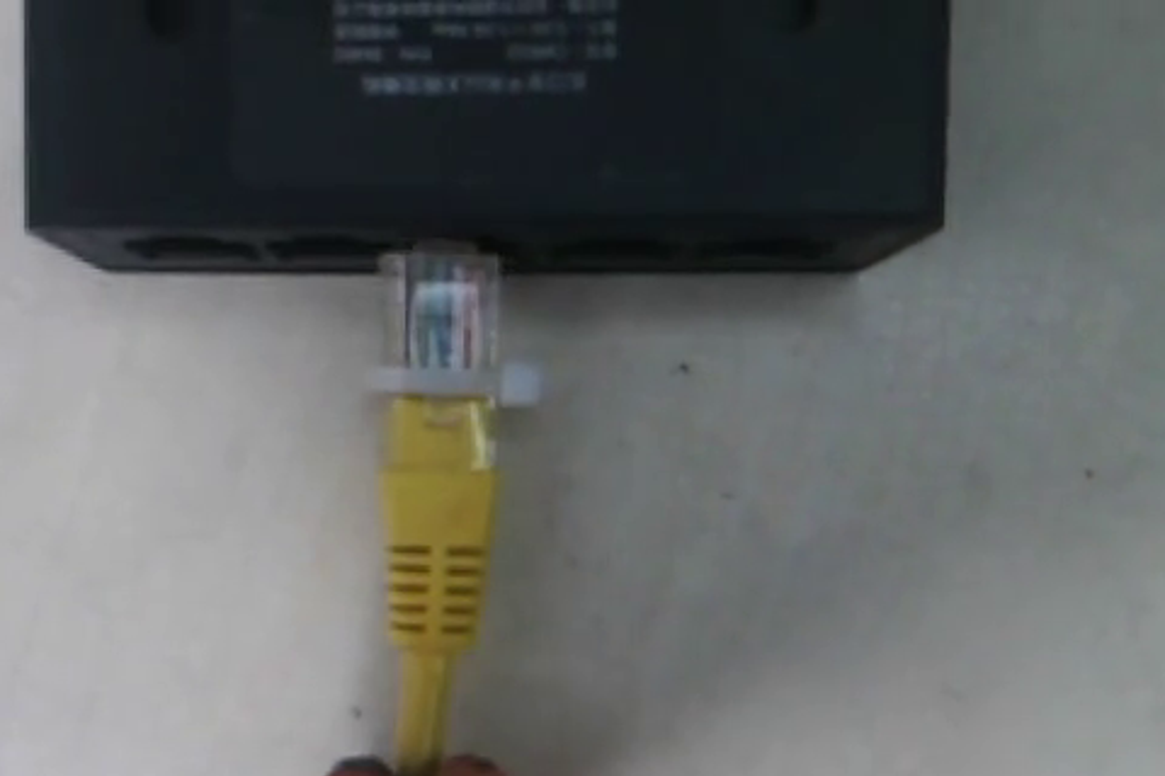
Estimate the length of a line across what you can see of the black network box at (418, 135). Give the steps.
Actual size ≈ 7.9 cm
Endpoints: (27, 135), (945, 135)
Size in pixels = 945 - 27 = 918 px
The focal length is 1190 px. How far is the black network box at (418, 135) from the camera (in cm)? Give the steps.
Distance from the camera = focal length * actual size / size in pixels = 1190 * 7.9 / 918 = 10.2 cm
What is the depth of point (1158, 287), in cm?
12.4
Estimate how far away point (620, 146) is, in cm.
10.3
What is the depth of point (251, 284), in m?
0.130
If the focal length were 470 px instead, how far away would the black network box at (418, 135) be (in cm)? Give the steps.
Distance from the camera = focal length * actual size / size in pixels = 470 * 7.9 / 918 = 4.0 cm
